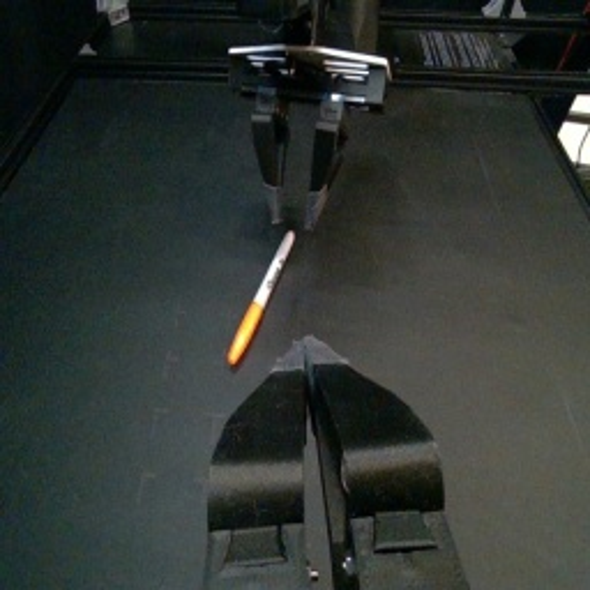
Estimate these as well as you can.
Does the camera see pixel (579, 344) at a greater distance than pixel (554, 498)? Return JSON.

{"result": true}

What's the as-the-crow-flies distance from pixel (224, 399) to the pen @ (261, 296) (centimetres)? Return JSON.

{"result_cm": 8.7}

